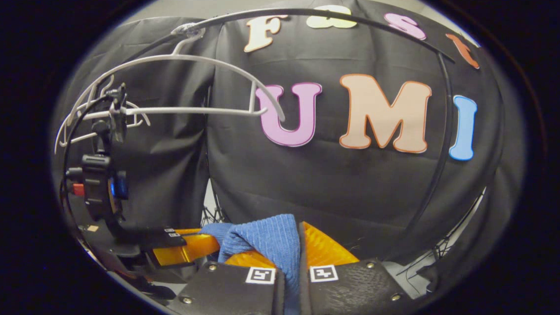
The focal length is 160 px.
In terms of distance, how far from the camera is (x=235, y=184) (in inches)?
32.60

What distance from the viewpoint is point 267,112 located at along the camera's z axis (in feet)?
2.10

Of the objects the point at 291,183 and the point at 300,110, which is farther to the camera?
the point at 291,183

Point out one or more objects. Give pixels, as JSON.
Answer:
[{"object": "black curved rail", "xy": [367, 22]}, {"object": "white plastic hanger", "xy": [184, 83]}]

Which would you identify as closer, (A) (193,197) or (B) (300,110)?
(B) (300,110)

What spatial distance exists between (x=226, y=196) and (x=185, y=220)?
322 mm

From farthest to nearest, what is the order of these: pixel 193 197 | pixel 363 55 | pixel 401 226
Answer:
pixel 193 197
pixel 401 226
pixel 363 55

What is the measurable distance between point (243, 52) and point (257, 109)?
0.38 meters

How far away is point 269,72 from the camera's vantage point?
0.59 metres

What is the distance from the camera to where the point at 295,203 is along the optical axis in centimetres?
69.2

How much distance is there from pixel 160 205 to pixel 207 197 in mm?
389

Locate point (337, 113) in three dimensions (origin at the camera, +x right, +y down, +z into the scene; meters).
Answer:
(0.202, -0.175, 0.511)

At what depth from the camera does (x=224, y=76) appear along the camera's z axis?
0.71 meters

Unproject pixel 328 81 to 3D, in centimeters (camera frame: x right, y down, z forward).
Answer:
(17.1, -31.2, 49.2)

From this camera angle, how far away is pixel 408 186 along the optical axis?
0.46 metres

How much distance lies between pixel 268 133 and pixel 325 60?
418 mm

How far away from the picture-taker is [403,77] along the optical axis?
0.35m

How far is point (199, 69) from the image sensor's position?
0.68 metres
